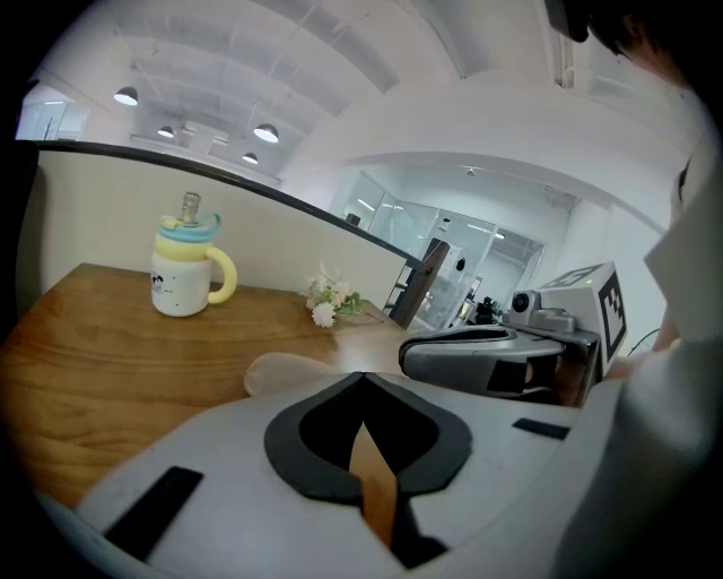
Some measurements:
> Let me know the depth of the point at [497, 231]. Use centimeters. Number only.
258.4
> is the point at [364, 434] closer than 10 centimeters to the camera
Nope
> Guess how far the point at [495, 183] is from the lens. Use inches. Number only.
91.9
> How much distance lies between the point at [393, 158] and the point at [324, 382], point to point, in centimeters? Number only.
264.2
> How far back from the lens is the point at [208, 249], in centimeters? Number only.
23.5
